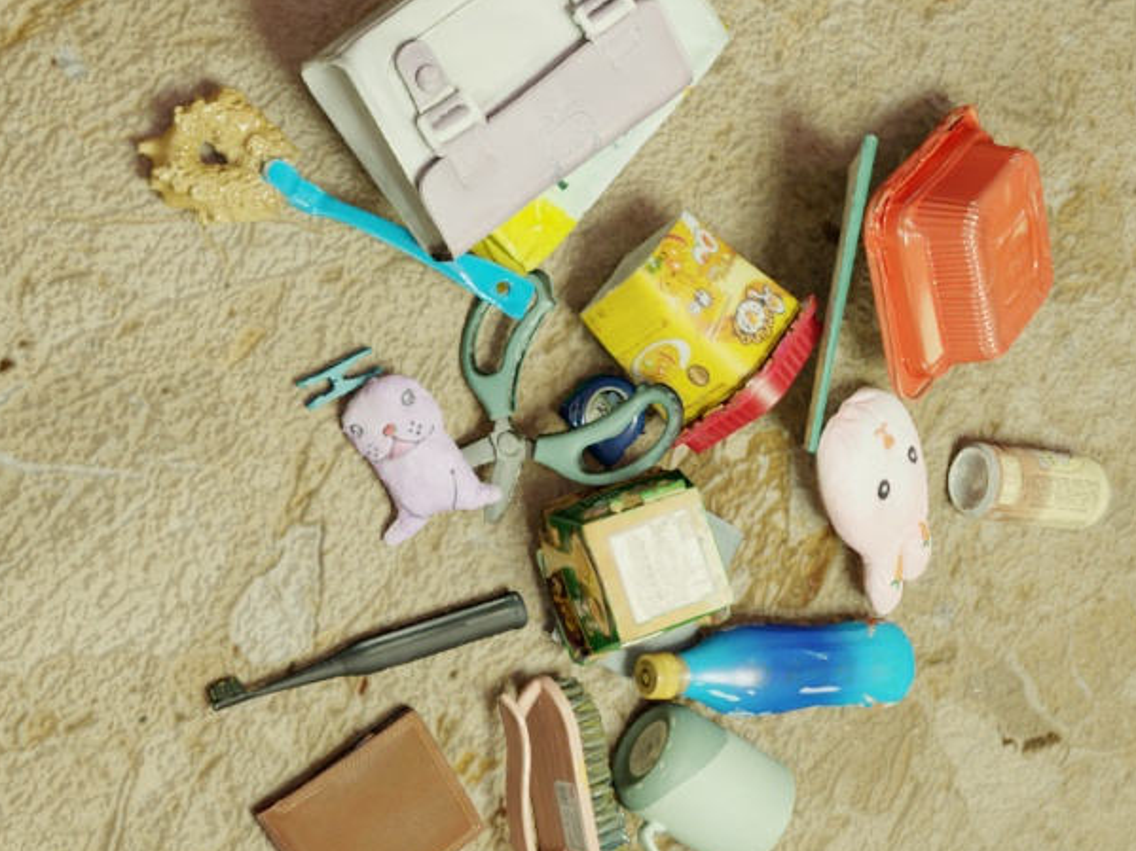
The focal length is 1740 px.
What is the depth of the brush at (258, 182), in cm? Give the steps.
Edge pixels: (175, 107), (514, 319)
Physical span across the view ≈ 24.5 cm
Span in the image = √((514 − 175)² + (319 − 107)²) = 400 px
Depth = focal length × physical span ÷ span in the image = 1740 × 24.5 ÷ 400 = 106.6 cm
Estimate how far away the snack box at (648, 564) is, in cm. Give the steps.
Edge pixels: (543, 587), (737, 534)
Physical span across the view ≈ 13.0 cm
Span in the image = √((737 − 543)² + (587 − 534)²) = 201 px
Depth = focal length × physical span ÷ span in the image = 1740 × 13.0 ÷ 201 = 112.5 cm
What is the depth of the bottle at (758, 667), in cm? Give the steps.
Edge pixels: (634, 670), (915, 665)
Physical span across the view ≈ 19.7 cm
Span in the image = √((915 − 634)² + (670 − 665)²) = 281 px
Depth = focal length × physical span ÷ span in the image = 1740 × 19.7 ÷ 281 = 122.0 cm
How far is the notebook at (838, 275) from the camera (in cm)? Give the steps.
Edge pixels: (870, 134), (806, 452)
Physical span across the view ≈ 22.3 cm
Span in the image = √((870 − 806)² + (452 − 134)²) = 324 px
Depth = focal length × physical span ÷ span in the image = 1740 × 22.3 ÷ 324 = 119.8 cm
